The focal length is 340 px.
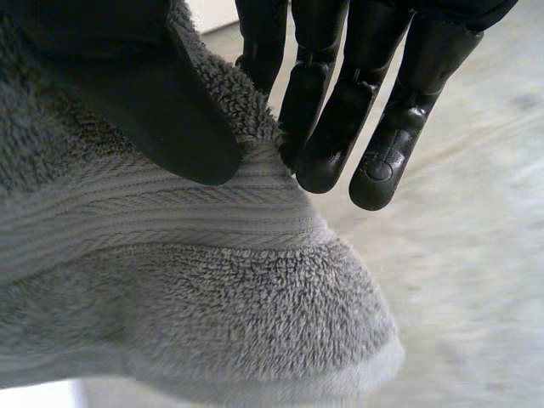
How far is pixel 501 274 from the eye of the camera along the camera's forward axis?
1.922ft

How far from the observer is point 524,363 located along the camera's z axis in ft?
1.733

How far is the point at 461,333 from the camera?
552 millimetres

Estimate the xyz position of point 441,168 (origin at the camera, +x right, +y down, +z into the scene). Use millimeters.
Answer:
(353, -67, 682)

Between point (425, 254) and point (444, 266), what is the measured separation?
0.037 meters

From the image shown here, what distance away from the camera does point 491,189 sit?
0.658 meters

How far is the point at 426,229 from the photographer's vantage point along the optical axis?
2.062 feet

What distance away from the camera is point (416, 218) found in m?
0.638

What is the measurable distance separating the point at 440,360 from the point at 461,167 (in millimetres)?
375

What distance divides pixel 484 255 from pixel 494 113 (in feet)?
1.119

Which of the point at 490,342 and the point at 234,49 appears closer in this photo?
the point at 490,342

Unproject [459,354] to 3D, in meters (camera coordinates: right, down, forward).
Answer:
(0.310, 0.249, 0.540)

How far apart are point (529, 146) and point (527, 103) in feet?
0.403

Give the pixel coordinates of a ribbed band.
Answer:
(154, 221)

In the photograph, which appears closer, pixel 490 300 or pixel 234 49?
pixel 490 300

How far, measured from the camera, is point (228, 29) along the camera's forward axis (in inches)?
35.44

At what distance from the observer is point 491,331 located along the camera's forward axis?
0.550m
